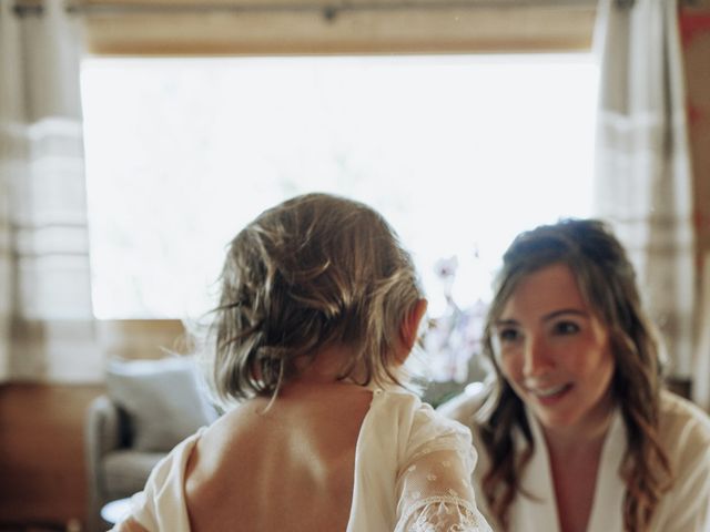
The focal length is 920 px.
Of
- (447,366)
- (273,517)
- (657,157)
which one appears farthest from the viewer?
(657,157)

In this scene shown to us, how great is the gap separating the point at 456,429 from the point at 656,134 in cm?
364

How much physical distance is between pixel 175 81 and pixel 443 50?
4.62 ft

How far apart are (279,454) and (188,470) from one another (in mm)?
151

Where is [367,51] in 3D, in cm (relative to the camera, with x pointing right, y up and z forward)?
(7, 110, 474)

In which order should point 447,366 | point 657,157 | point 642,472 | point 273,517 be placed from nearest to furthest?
1. point 273,517
2. point 642,472
3. point 447,366
4. point 657,157

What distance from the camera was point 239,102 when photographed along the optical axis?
4879 mm

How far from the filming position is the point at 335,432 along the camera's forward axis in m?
1.06

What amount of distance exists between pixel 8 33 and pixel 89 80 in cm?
47

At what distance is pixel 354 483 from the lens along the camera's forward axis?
40.2 inches

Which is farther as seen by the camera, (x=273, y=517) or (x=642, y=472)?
(x=642, y=472)

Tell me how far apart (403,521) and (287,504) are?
5.7 inches

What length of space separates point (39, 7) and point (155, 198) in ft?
3.67

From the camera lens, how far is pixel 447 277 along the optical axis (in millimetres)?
2260

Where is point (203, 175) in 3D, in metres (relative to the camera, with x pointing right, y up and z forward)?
(-0.80, 0.48, 4.88)

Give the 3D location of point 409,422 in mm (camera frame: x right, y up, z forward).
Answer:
(63, -182, 1069)

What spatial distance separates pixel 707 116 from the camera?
4.56 metres

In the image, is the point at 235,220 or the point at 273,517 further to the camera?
the point at 235,220

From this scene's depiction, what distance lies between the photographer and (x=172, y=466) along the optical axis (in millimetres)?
1157

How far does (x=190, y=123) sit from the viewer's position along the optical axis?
4.88 m

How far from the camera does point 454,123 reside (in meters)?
4.76

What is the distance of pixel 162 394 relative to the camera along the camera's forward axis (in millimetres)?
4188

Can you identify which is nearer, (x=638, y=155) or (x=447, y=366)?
(x=447, y=366)
